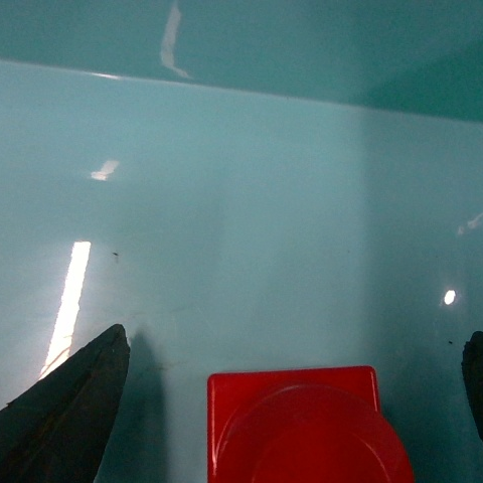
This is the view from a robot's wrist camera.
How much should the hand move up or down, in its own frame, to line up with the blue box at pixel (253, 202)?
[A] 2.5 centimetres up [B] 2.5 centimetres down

[A]

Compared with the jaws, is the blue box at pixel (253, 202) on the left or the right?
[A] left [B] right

[A]

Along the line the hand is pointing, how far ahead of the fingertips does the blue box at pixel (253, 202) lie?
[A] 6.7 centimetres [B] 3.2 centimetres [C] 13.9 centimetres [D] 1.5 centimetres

[B]

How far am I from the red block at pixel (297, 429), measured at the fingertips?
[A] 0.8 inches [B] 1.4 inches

[B]

